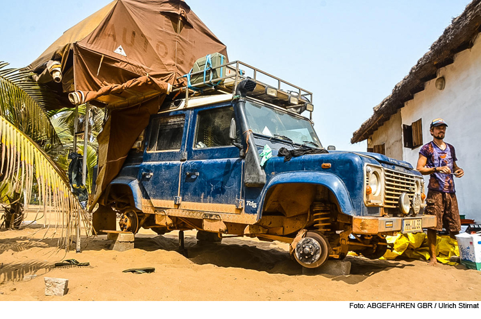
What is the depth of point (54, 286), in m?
3.309
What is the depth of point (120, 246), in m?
5.844
